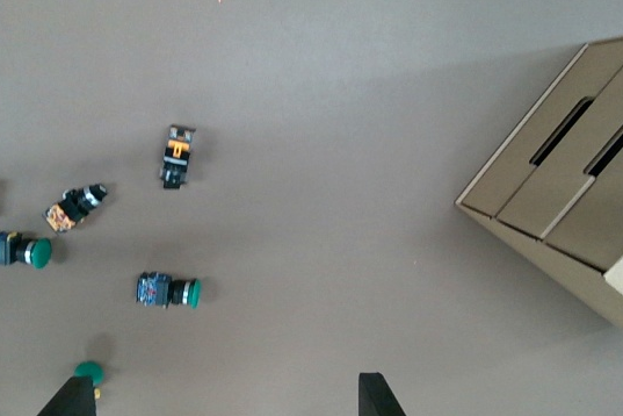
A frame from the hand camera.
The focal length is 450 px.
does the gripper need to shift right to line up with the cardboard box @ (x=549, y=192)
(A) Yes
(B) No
A

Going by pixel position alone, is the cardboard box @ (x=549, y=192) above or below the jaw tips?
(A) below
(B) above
B

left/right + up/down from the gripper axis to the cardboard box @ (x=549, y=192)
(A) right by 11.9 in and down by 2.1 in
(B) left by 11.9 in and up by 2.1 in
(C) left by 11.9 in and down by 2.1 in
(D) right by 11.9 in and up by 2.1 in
D

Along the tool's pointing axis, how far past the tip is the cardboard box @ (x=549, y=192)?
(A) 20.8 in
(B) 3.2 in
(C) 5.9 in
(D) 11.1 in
D

